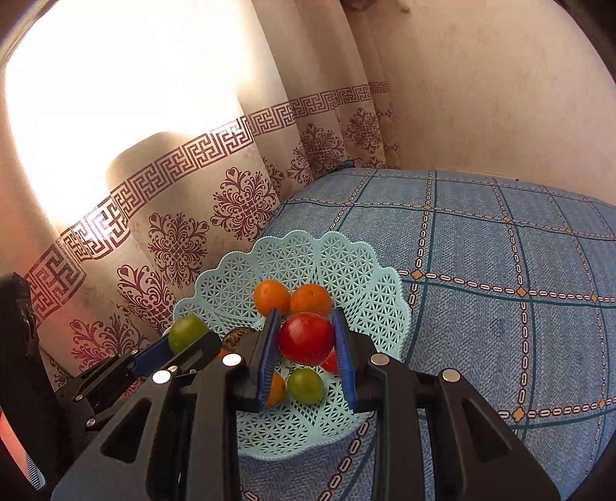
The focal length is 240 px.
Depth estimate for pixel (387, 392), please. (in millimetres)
Depth: 61 millimetres.
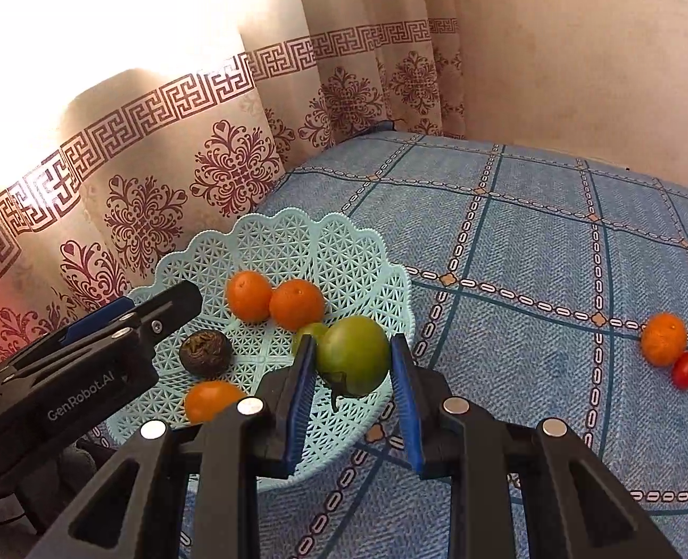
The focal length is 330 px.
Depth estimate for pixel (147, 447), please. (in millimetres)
Depth: 58 millimetres.
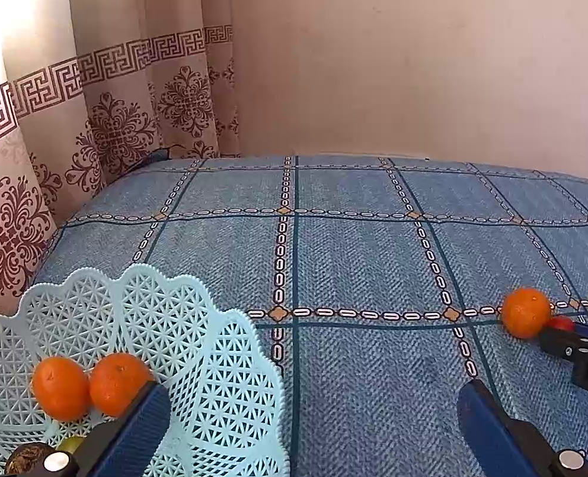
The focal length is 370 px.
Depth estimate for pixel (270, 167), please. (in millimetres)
Depth: 459 millimetres.
